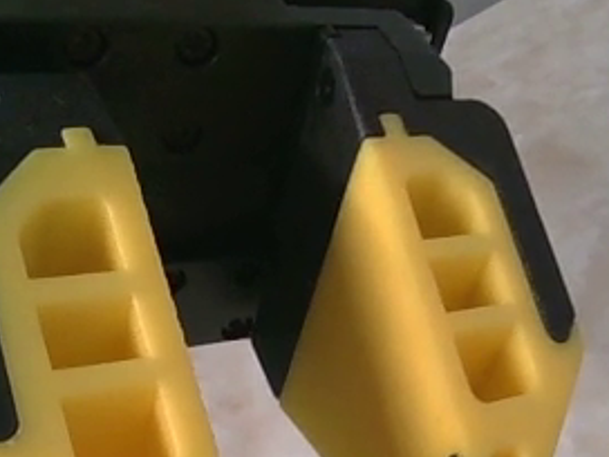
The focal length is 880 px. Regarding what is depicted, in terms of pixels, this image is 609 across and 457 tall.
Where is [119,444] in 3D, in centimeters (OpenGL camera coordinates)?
(-2.1, -2.5, -10.0)

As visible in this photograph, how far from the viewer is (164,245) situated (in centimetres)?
15.4

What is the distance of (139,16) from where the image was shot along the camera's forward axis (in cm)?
12.7

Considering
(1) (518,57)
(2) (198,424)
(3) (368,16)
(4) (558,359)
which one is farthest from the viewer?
(1) (518,57)

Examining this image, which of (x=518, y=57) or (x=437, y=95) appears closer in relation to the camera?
(x=437, y=95)

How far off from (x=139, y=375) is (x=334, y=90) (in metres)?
0.058

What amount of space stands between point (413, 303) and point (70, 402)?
47 millimetres

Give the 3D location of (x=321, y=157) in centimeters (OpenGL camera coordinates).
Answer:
(0.3, 1.1, -14.0)

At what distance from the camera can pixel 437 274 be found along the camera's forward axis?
0.399 feet

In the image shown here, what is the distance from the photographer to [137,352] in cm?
10.3

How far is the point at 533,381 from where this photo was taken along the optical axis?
0.116 meters

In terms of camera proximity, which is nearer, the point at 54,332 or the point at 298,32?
the point at 54,332

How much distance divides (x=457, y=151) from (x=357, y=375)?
0.036 m

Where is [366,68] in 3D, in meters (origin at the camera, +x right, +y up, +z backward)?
(0.009, 0.023, -0.135)

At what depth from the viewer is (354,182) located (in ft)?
0.428

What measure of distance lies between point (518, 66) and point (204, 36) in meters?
0.545

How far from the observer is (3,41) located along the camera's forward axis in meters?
0.120

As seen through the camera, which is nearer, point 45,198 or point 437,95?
point 45,198

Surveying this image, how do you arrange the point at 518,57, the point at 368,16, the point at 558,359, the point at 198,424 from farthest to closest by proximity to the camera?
the point at 518,57 → the point at 368,16 → the point at 558,359 → the point at 198,424

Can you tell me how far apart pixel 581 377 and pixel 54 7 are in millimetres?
344

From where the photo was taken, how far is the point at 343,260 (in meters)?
0.135

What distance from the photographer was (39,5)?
122 millimetres

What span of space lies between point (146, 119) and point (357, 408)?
5.4cm
